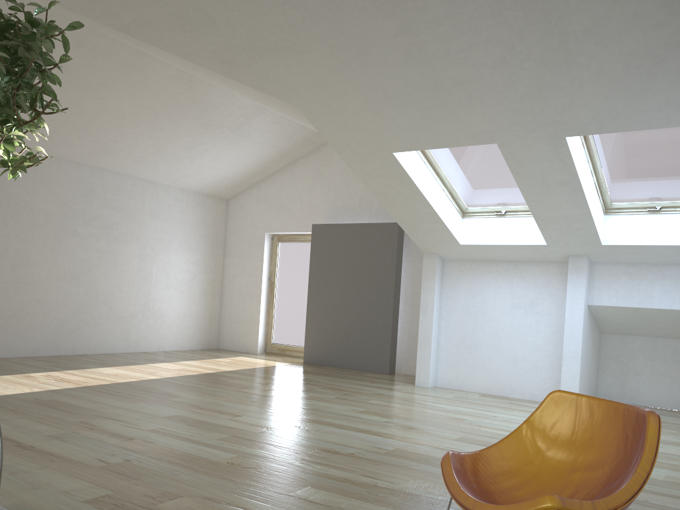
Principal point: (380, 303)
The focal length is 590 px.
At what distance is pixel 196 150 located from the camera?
29.4 ft

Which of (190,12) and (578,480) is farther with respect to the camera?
(190,12)

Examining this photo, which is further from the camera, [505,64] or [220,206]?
[220,206]

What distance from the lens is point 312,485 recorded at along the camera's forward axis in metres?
3.28

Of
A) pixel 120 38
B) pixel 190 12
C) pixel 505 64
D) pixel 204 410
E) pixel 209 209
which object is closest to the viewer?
pixel 505 64

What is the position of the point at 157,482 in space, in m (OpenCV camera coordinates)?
(-1.20, 0.96, 3.15)

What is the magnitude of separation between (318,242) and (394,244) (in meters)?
1.40

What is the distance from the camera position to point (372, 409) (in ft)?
18.8

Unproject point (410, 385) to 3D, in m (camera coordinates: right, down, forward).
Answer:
(0.39, 1.06, 7.63)

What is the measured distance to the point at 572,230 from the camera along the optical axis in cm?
614

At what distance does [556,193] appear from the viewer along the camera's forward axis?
5593 millimetres

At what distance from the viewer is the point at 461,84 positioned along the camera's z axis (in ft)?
14.9

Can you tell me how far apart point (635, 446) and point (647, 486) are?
1884mm

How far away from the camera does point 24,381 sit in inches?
238

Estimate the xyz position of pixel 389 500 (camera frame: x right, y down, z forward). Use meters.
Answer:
(0.05, 1.04, 3.11)

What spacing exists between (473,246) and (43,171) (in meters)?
5.92

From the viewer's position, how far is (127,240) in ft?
30.2

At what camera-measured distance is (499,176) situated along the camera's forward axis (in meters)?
6.25

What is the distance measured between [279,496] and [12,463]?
158 cm

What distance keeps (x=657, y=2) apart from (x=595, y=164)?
7.26ft

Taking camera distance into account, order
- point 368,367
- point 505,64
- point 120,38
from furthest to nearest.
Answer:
point 368,367 > point 120,38 > point 505,64

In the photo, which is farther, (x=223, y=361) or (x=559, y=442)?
(x=223, y=361)

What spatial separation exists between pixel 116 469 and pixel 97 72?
5263mm
